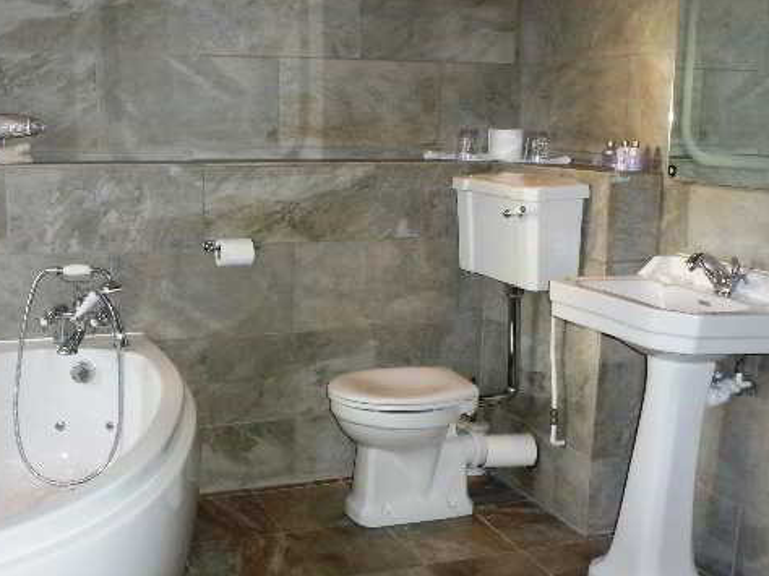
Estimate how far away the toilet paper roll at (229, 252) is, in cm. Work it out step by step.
Edges: (208, 248), (256, 247)
Actual span ≈ 15.2 cm
Apparent span = sqrt((256 - 208)^2 + (248 - 247)^2) = 48 px
Focal length ≈ 900 px
Depth = focal length * actual span / apparent span = 900 * 15.2 / 48 = 285.0 cm
